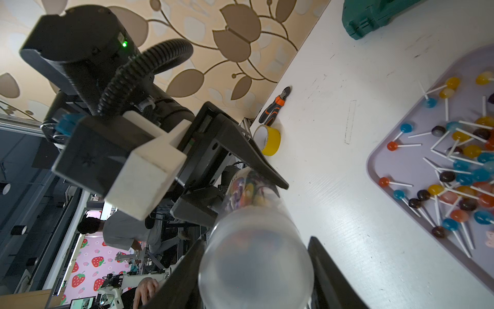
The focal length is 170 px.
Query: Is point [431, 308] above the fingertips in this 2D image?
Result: no
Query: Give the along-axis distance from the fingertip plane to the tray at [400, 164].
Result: 17.7 centimetres
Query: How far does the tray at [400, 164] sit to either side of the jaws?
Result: right by 23.5 centimetres
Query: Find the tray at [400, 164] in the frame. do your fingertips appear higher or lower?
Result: lower
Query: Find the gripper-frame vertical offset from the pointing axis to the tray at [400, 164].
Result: down by 5.3 centimetres
